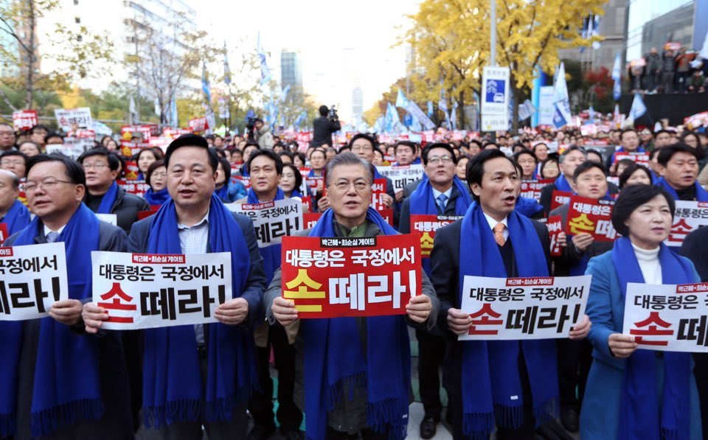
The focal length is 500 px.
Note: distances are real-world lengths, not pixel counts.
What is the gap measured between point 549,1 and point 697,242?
694 inches

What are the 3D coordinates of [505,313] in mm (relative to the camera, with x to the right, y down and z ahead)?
(829, 512, 2725)

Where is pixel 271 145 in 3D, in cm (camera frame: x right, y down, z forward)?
(-269, -242, 1616)

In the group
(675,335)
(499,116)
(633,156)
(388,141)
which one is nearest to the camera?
(675,335)

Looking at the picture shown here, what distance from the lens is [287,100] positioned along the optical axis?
2329 inches

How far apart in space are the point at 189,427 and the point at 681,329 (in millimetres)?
2732

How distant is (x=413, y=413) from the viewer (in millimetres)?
4152

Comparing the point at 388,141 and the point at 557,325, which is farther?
the point at 388,141

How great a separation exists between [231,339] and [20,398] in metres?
1.22

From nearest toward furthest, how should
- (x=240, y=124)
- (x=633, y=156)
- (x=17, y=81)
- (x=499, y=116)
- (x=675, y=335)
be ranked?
(x=675, y=335)
(x=633, y=156)
(x=499, y=116)
(x=17, y=81)
(x=240, y=124)

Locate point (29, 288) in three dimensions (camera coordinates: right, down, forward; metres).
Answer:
(-1.75, 0.37, 2.68)

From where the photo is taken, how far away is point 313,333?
2.64 m

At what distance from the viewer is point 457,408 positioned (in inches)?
115

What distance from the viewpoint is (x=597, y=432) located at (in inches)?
111

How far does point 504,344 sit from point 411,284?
75 centimetres

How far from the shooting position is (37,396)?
2.71 meters

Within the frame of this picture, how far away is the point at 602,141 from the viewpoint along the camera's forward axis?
17078 millimetres

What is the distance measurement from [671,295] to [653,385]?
0.51 m

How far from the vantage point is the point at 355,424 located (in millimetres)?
2625

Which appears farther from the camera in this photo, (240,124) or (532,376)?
(240,124)

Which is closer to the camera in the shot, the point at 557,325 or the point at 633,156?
the point at 557,325

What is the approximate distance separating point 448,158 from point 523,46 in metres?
15.7

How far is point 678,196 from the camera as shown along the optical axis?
15.3 feet
